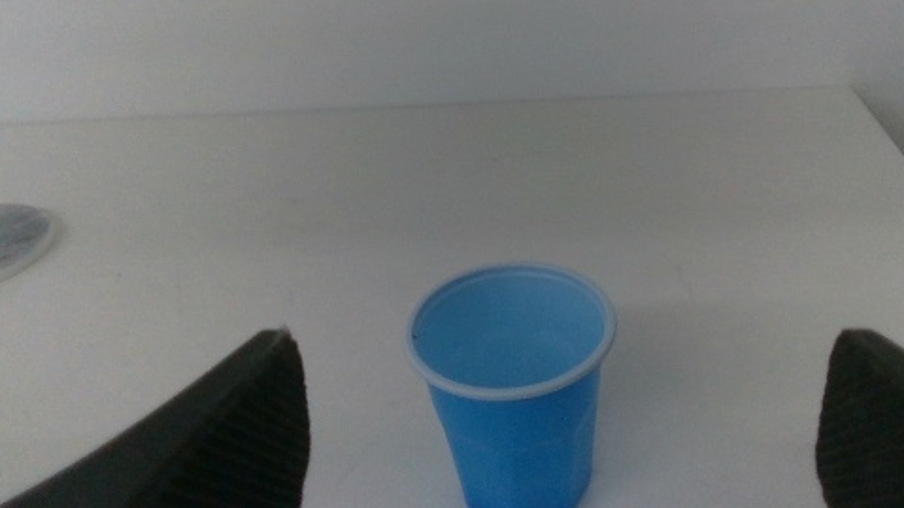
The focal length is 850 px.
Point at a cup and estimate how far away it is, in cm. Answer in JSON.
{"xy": [512, 327], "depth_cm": 32.2}
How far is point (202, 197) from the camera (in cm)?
55.4
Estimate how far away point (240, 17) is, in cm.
63.2
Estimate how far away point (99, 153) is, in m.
0.63
